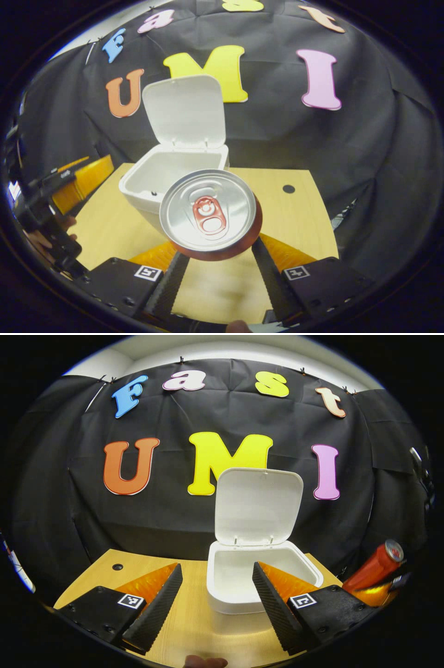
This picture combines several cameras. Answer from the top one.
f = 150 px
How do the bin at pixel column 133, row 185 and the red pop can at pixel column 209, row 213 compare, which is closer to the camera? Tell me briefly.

Should be the red pop can.

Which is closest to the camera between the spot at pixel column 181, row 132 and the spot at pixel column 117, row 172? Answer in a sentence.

That's the spot at pixel column 181, row 132.

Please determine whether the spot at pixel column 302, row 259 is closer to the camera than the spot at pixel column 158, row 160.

yes

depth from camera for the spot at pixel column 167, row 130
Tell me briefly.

Roughly 339 millimeters.

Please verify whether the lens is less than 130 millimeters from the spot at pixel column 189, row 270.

no

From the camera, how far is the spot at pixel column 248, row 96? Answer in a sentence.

It's 504 millimeters away.

